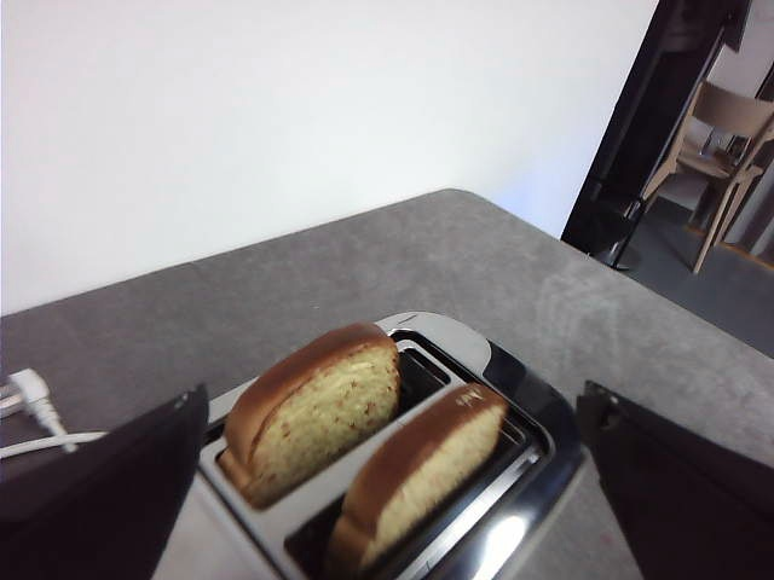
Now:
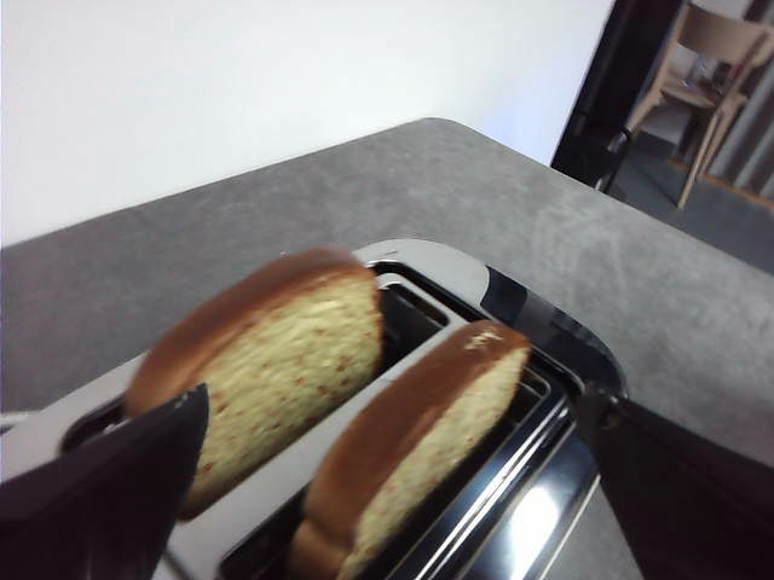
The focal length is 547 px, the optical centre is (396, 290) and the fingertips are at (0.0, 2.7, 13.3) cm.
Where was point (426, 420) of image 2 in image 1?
[427, 451]
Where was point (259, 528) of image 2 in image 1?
[308, 521]
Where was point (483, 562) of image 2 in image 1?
[466, 558]
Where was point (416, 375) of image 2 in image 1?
[421, 420]
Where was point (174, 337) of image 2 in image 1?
[263, 382]
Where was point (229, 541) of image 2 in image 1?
[289, 528]
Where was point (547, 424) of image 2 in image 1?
[521, 465]
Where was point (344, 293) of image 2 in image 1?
[373, 357]
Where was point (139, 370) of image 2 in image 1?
[238, 403]
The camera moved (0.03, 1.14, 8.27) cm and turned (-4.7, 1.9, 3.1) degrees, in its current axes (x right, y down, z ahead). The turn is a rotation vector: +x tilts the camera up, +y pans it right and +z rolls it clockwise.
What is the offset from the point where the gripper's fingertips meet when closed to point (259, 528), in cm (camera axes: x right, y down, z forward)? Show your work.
Same point in image 1: (308, 521)
Lens distortion: small
Corrected for the turn = (308, 521) rotated by (4.7, -1.9, -3.1) degrees = (303, 476)
Parallax in y = 476 − 528 = -52 px
Pixels from centre = 476 − 290 = 186 px
Depth = (focal length × move down − pixels from centre × move ahead) / parallax = (547 × 1.14 − 186 × 8.27) / (-52) = (623.58 − 1538.22) / (-52) = -914.64 / (-52) = 17.6 cm
Right of the camera = (x − centre x) × depth / focal length = (259 − 396) × 17.6 / 547 = -4.4 cm
Down from the camera = (y − centre y) × depth / focal length = (528 − 290) × 17.6 / 547 = 7.7 cm
From the fingertips = (right, down, depth) − fingertips = (-4.4, 7.7, 17.6) − (0.0, 2.7, 13.3) = (-4.4, 5.0, 4.3) cm
If I closed now, would that point be between the fingertips? no
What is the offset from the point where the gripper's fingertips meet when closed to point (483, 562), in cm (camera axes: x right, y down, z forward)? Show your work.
Same point in image 1: (466, 558)
Lens distortion: small
Corrected for the turn = (466, 558) rotated by (4.7, -1.9, -3.1) degrees = (458, 500)
Parallax in y = 500 − 562 = -62 px
Pixels from centre = 500 − 290 = 210 px
Depth = (focal length × move down − pixels from centre × move ahead) / parallax = (547 × 1.14 − 210 × 8.27) / (-62) = (623.58 − 1736.7) / (-62) = -1113.12 / (-62) = 18.0 cm
Right of the camera = (x − centre x) × depth / focal length = (483 − 396) × 18.0 / 547 = 2.9 cm
Down from the camera = (y − centre y) × depth / focal length = (562 − 290) × 18.0 / 547 = 9.0 cm
From the fingertips = (right, down, depth) − fingertips = (2.9, 9.0, 18.0) − (0.0, 2.7, 13.3) = (2.9, 6.3, 4.7) cm
If I closed now, would that point be between the fingertips? no
